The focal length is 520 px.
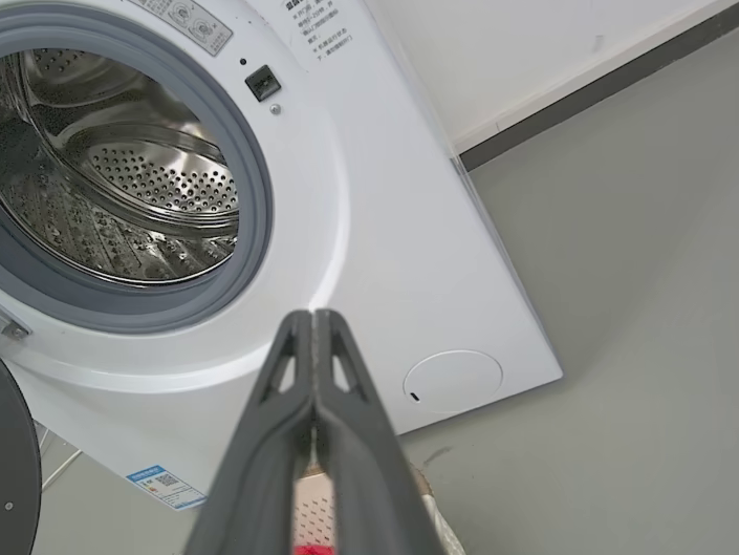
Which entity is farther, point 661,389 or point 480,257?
point 661,389

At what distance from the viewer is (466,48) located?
3.196 ft

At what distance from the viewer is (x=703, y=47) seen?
1.004 meters

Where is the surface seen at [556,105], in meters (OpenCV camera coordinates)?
(0.349, -0.327, 1.044)

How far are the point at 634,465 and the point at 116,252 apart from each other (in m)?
0.776

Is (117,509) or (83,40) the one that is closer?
(83,40)

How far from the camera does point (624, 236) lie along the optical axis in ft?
2.582

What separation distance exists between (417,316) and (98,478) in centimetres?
87.9

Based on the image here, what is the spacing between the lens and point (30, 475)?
1.711 feet

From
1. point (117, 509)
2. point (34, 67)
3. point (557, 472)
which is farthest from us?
point (117, 509)

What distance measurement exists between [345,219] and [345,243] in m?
0.024

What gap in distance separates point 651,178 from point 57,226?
0.919m

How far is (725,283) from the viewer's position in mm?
655

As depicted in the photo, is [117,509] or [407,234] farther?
[117,509]

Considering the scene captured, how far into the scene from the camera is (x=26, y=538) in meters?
0.505

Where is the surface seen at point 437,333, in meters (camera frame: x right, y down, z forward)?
(0.071, 0.060, 0.574)

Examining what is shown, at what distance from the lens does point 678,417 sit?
572mm

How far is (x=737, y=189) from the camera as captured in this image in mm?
745

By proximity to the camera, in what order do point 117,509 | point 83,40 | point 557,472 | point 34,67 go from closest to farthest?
point 83,40
point 557,472
point 34,67
point 117,509

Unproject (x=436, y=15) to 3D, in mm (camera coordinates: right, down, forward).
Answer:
(113, -459, 939)

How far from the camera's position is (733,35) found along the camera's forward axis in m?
0.989

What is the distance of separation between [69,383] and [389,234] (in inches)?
17.11

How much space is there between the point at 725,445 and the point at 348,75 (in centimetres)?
49.6
